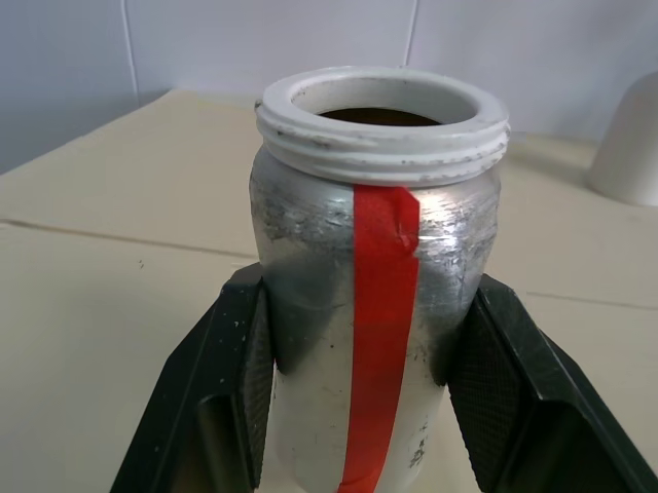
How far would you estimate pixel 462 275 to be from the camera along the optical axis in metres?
0.07

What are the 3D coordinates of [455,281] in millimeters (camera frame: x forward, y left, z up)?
(65, -20, -5)

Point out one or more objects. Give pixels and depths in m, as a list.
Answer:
- jar (375,266): 0.061 m

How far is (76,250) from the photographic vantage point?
216mm

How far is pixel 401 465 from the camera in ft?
0.29

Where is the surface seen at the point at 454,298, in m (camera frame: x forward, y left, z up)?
(0.067, -0.021, -0.008)

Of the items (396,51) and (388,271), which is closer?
(388,271)

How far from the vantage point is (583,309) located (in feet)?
0.70

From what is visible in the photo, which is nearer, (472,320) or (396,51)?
(472,320)

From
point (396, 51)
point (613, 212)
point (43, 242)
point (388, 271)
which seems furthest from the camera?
point (396, 51)

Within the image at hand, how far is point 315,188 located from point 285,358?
0.04 m

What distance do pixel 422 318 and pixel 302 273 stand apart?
2.1 cm

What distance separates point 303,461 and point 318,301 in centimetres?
4.7

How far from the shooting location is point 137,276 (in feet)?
0.66

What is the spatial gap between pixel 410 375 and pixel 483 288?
2.1cm

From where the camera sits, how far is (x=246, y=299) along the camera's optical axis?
0.238ft

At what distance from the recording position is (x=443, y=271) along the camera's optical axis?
63mm

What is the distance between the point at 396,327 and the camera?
66mm
